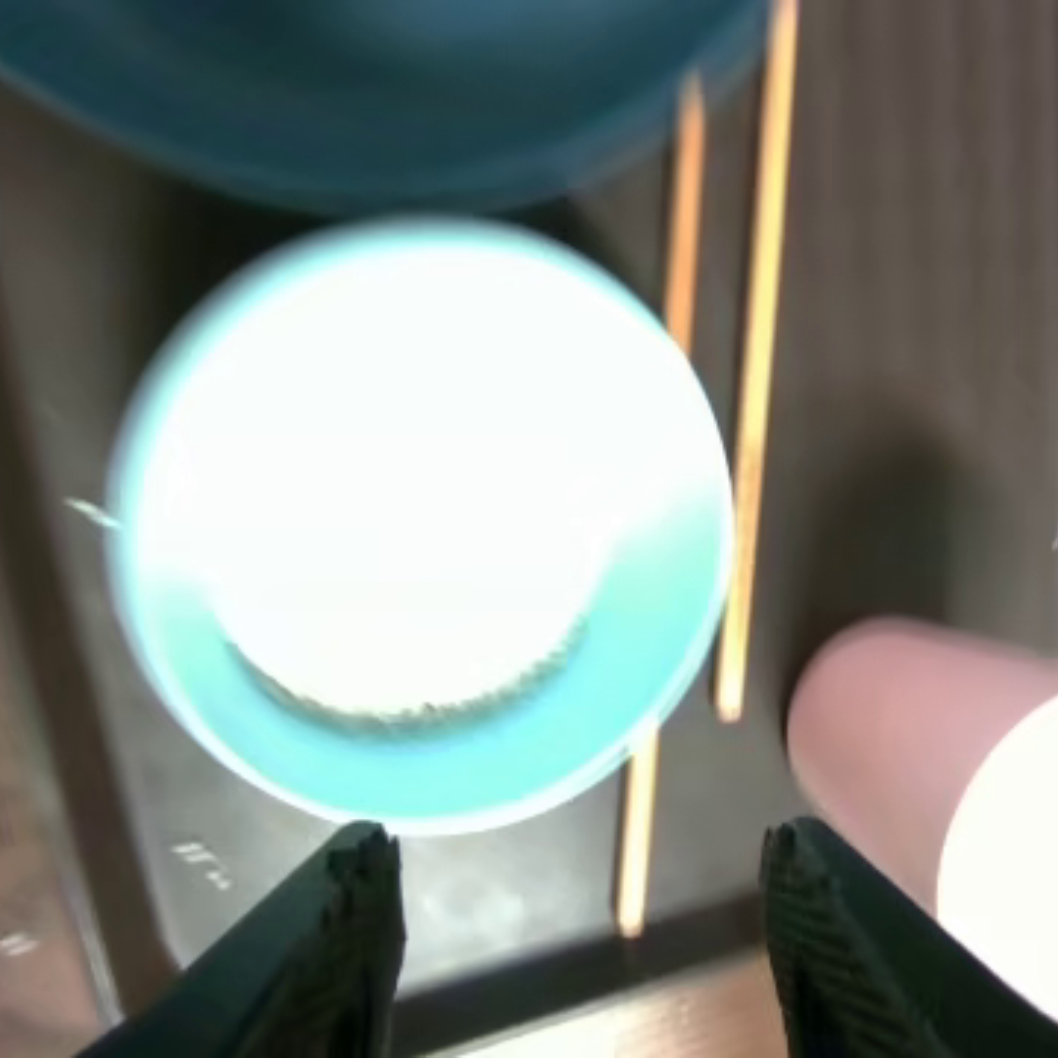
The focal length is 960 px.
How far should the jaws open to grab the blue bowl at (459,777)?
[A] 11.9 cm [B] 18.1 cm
A
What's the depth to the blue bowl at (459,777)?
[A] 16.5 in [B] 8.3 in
B
